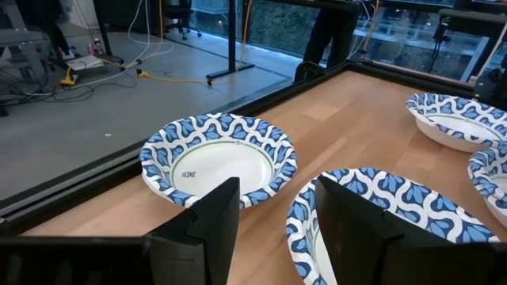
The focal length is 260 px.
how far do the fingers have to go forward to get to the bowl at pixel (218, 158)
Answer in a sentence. The along-axis distance from the fingertips to the bowl at pixel (218, 158) works out to 227 mm.
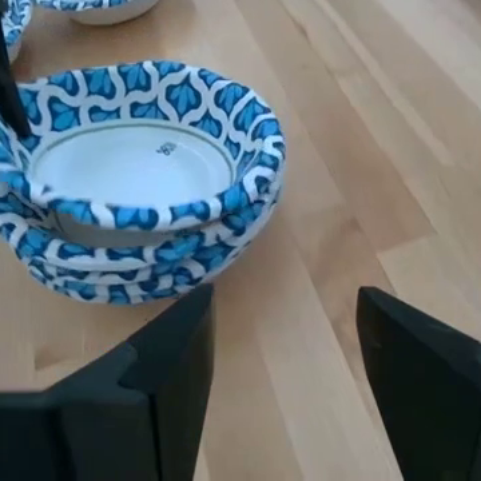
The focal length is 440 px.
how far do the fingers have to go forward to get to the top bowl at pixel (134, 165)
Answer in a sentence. The along-axis distance from the fingertips to the top bowl at pixel (134, 165) works out to 212 mm.
